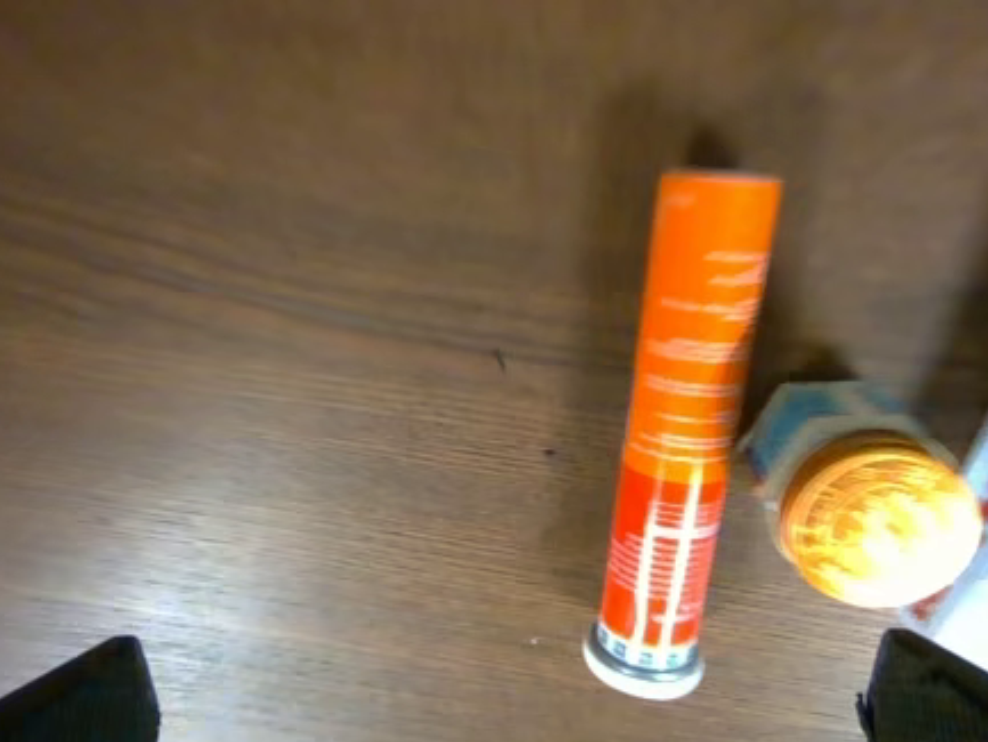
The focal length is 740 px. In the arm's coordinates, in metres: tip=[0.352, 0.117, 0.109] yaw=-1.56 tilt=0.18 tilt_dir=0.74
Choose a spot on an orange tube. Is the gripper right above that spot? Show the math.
Orange tube: pixel (715, 208)
Going straight down, the gripper lands at: (567, 402)
Gap right in the picture ~ 0.032 m
Gap up in the picture ~ 0.054 m
Picture right, in the arm's axes = (cos(yaw), sin(yaw)) = (cos(-1.56), sin(-1.56)) = (0.011, -1.000)
Picture up, in the arm's axes = (-sin(yaw), cos(yaw)) = (1.000, 0.011)
Move = gap right * picture right + gap up * picture up = 0.032 * (0.011, -1.000) + 0.054 * (1.000, 0.011) = (0.054, -0.031) m
Target = tip + move = (0.352, 0.117) + (0.054, -0.031) = (0.406, 0.086) m
Length of the move = sqrt(0.054**2 + (-0.031)**2) = 0.062 m
Lined up (within 0.02 m)? 0.062 >= 0.02, so no
